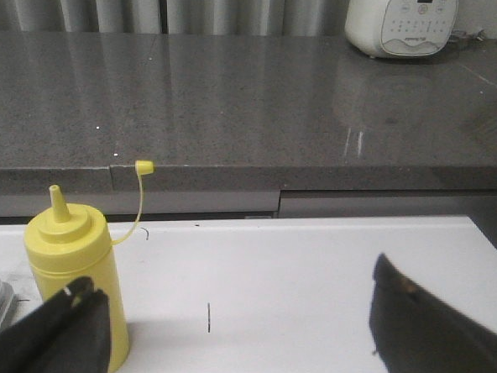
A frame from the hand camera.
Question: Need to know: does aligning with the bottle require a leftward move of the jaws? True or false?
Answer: true

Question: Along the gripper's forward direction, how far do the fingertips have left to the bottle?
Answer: approximately 17.3 cm

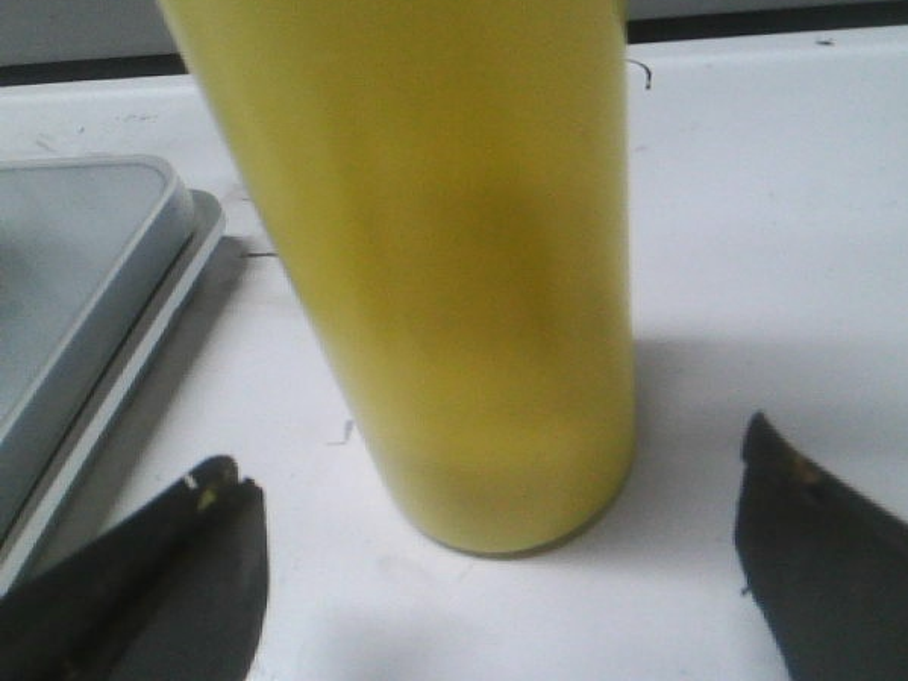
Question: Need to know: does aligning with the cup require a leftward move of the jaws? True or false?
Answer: true

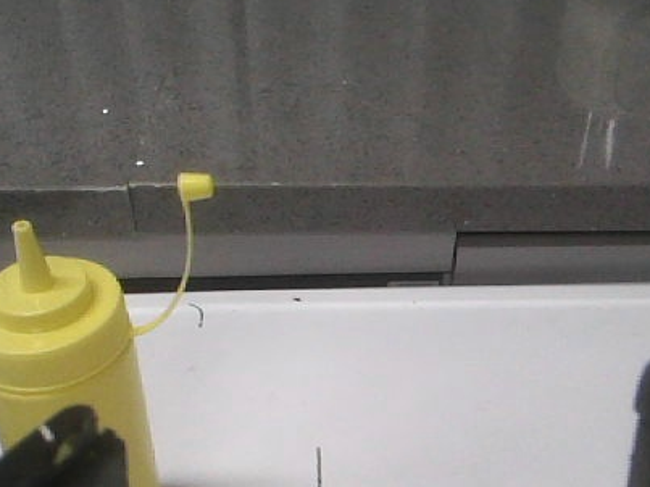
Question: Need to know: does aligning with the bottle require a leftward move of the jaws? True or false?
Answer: true

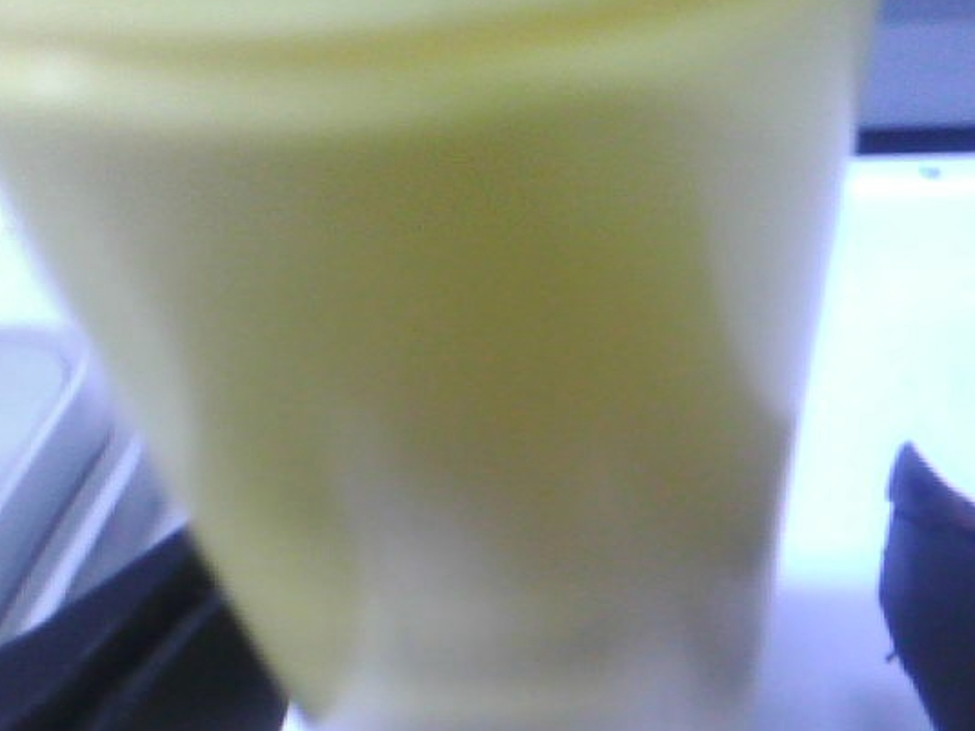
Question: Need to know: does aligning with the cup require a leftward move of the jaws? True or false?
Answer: true

